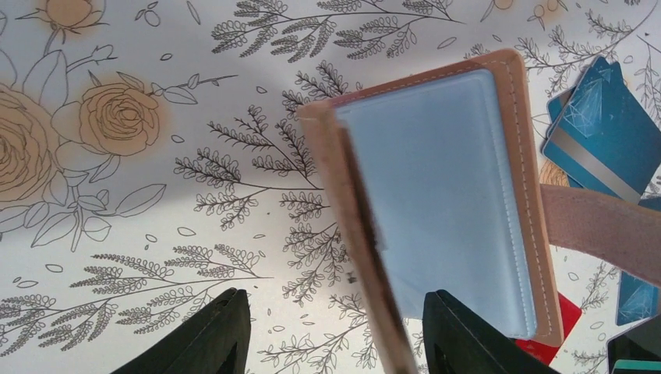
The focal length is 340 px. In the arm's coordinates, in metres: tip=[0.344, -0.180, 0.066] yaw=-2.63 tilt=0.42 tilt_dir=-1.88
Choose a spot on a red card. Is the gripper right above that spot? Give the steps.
Red card: at (572, 315)
Where the gripper would land: (298, 245)
Gap right in the picture ≈ 0.171 m
Gap up in the picture ≈ -0.066 m
Picture right, in the arm's axes = (cos(yaw), sin(yaw)) = (cos(-2.63), sin(-2.63)) = (-0.872, -0.490)
Picture up, in the arm's axes = (-sin(yaw), cos(yaw)) = (0.490, -0.872)
Move = gap right · picture right + gap up · picture up = 0.171 · (-0.872, -0.490) + (-0.066) · (0.490, -0.872) = (-0.181, -0.026) m
Target = tip + move = (0.344, -0.180) + (-0.181, -0.026) = (0.163, -0.206) m
Distance to move = √((-0.181)² + (-0.026)²) = 0.183 m
Lined up (within 0.02 m)? 0.183 ≥ 0.02, so no
